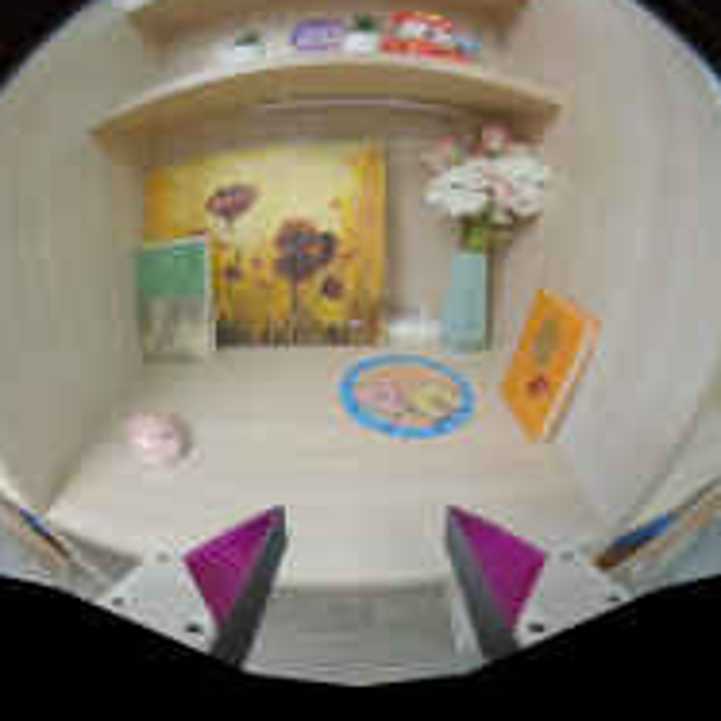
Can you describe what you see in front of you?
I see a pale wooden desk nook with a painting, a vase of flowers, two books, a round mat and a small pink pig, with a shelf of ornaments above and my two gripper fingers in front.

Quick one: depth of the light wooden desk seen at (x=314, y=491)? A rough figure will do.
37 centimeters.

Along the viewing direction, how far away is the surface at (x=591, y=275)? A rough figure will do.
35 centimeters.

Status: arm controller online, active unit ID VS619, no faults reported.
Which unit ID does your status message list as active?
VS619

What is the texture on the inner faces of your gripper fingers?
Purple ridges

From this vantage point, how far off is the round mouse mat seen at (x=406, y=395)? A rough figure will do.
53 centimeters.

